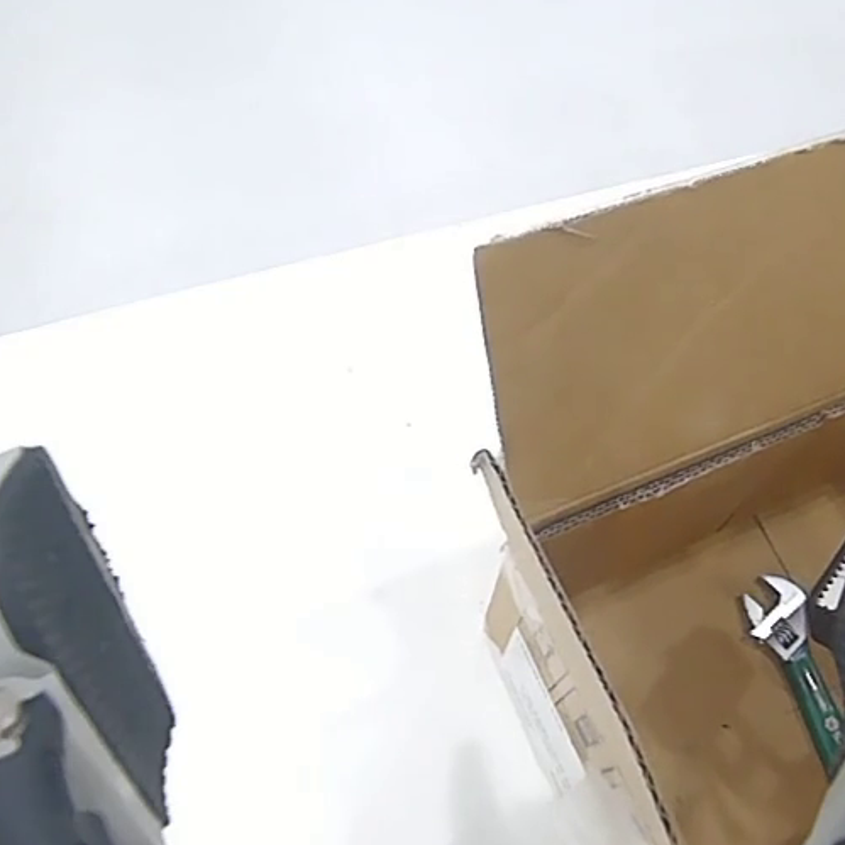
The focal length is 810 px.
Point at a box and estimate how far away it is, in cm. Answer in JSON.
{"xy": [720, 364], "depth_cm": 31.5}
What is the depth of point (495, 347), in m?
0.269
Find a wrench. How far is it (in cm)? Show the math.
Location: (779, 625)
Edge pixels: (766, 575), (821, 764)
Apparent span = √((821 - 766)² + (764 - 575)²) = 197 px
Real span ≈ 11.0 cm
Distance = focal length × real span / apparent span = 810 × 11.0 / 197 = 45.2 cm
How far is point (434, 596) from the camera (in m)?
0.472
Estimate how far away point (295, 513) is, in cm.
48.3
